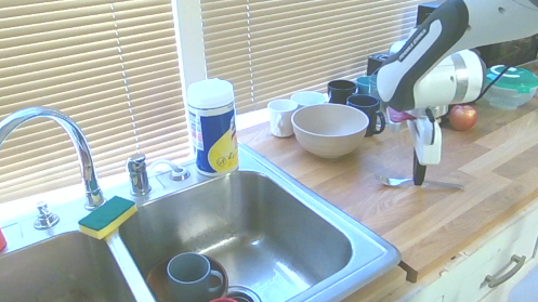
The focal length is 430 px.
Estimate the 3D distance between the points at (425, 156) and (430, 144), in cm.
2.5
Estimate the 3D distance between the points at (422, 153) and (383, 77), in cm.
18.3
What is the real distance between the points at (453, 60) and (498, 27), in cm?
17.6
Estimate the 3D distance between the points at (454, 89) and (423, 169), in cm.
25.3
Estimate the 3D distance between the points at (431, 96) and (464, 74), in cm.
6.4
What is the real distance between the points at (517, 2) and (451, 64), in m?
0.212
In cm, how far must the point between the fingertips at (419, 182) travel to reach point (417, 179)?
2.1
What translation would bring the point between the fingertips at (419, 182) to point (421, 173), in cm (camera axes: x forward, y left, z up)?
-2.5, 0.6, 2.3
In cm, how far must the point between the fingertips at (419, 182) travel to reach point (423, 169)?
4.6
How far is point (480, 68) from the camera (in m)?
0.708
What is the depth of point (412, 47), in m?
0.656
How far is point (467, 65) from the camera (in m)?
0.709
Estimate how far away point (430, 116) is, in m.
0.806
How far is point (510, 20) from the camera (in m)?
0.528
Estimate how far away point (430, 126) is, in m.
0.791
